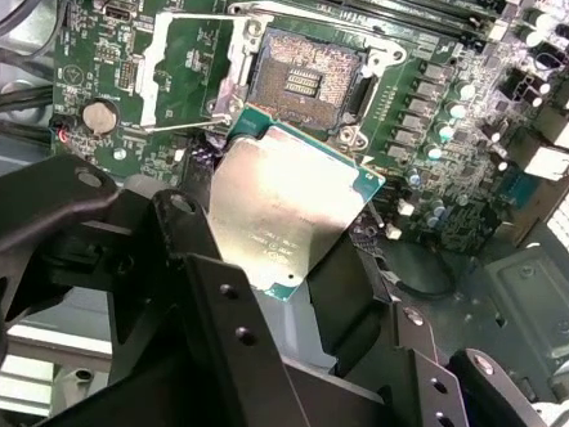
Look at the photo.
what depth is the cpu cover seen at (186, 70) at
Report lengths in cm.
~29.7 cm
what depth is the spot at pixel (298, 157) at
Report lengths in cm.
~14.1 cm
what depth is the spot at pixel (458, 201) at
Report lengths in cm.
~35.3 cm
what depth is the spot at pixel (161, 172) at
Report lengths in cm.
~33.2 cm
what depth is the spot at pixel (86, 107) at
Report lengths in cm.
~29.9 cm
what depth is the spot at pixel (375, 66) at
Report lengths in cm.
~29.7 cm
